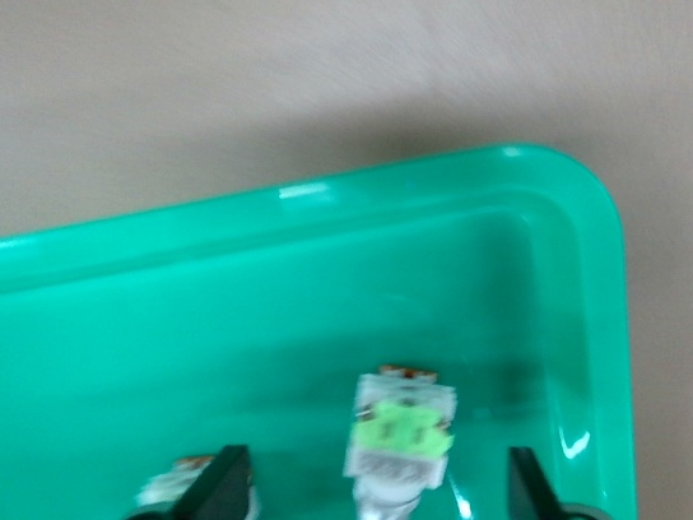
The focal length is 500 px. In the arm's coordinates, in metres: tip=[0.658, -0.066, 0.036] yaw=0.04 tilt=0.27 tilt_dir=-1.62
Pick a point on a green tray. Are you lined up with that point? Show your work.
Green tray: at (599, 232)
Spot straight below the gripper: (383, 426)
Offset right in the image ~ 0.072 m
Offset up in the image ~ 0.071 m
Image right, in the arm's axes = (cos(yaw), sin(yaw)) = (cos(0.04), sin(0.04)) = (0.999, 0.040)
Image up, in the arm's axes = (-sin(yaw), cos(yaw)) = (-0.040, 0.999)
Move = offset right * image right + offset up * image up = 0.072 * (0.999, 0.040) + 0.071 * (-0.040, 0.999) = (0.069, 0.074) m
Target = tip + move = (0.658, -0.066) + (0.069, 0.074) = (0.727, 0.008) m
Distance to move = sqrt(0.069**2 + 0.074**2) = 0.101 m
Lined up (within 0.02 m)? 0.101 >= 0.02, so no
